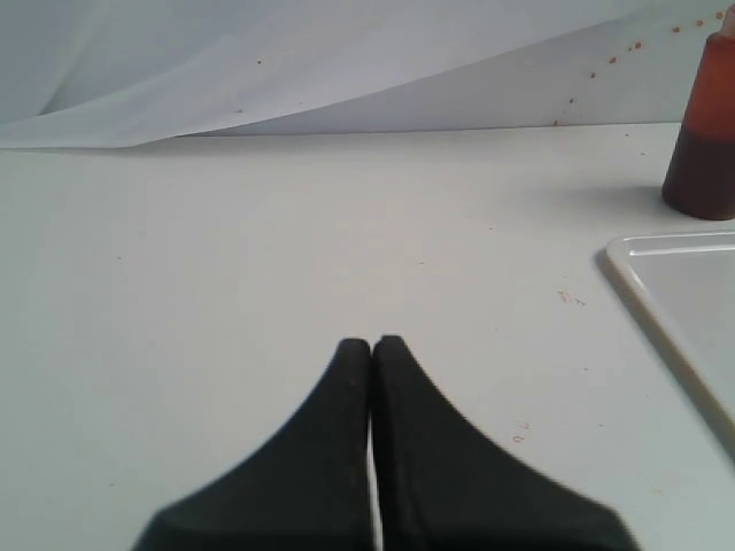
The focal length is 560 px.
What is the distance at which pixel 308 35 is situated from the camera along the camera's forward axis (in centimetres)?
57.0

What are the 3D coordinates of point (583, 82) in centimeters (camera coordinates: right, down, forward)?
(24.9, -19.2, 65.0)

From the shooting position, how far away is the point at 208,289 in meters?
0.434

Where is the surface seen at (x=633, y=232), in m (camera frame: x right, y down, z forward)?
(0.229, -0.015, 0.488)

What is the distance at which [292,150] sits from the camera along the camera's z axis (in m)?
0.639

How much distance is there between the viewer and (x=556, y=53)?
623 mm

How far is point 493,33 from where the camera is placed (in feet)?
1.871

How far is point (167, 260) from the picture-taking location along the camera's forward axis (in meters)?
0.468

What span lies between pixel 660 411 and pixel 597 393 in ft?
0.113

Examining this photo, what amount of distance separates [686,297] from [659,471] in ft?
0.524

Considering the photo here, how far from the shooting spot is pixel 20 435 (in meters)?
0.326

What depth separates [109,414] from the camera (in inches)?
13.26

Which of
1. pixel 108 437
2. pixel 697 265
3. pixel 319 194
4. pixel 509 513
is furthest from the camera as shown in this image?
pixel 319 194

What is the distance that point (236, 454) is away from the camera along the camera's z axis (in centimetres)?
31.2

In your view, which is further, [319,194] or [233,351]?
[319,194]

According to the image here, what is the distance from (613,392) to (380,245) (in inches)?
8.37

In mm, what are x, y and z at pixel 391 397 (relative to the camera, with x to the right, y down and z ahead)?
(4, 24, 93)

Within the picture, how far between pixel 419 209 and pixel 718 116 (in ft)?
0.829

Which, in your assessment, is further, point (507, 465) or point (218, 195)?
point (218, 195)

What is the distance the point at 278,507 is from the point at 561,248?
44.4 centimetres

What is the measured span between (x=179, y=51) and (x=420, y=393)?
56.5 centimetres

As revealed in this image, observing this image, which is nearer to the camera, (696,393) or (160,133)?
(696,393)

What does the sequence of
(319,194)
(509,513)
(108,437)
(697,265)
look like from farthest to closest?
(319,194), (697,265), (108,437), (509,513)
